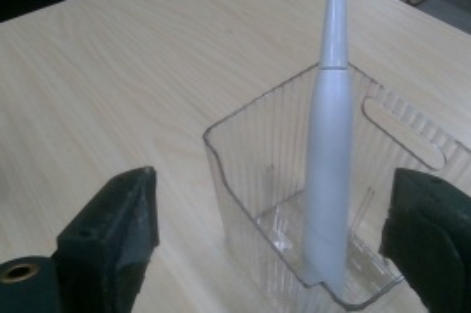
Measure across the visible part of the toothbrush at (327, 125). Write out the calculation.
Real size ≈ 2.1 cm
Opposite edges: (308, 125), (350, 127)
Size in the image = √((350 - 308)² + (127 - 125)²) = 42 px
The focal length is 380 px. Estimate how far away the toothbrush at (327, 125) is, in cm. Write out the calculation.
Depth = focal length · real size / size in the image = 380 · 2.1 / 42 = 19.0 cm
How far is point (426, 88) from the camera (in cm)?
36.5
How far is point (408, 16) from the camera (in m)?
0.44
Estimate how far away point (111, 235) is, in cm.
6.8
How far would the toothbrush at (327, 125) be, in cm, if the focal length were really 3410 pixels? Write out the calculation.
Depth = focal length · real size / size in the image = 3410 · 2.1 / 42 = 170.5 cm
